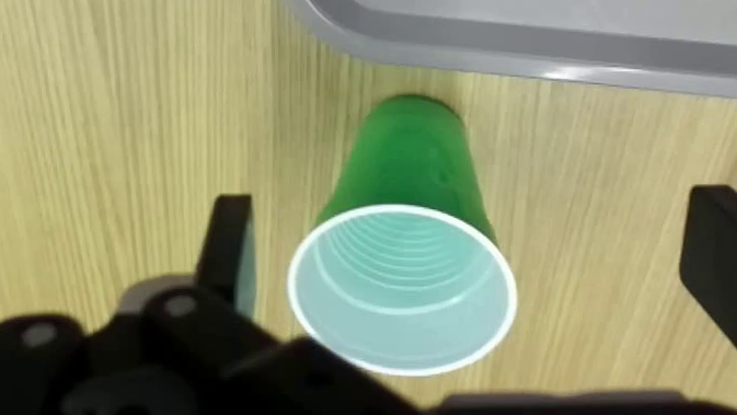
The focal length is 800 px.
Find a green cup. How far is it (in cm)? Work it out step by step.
Pixel: (402, 286)
Edge pixels: (354, 146), (429, 374)
Span in pixels = sqrt((429 - 354)^2 + (374 - 146)^2) = 240 px
Actual span ≈ 10.6 cm
Depth = focal length * actual span / span in pixels = 800 * 10.6 / 240 = 35.3 cm
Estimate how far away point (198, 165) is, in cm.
45.4
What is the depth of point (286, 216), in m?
0.464
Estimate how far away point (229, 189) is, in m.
0.459
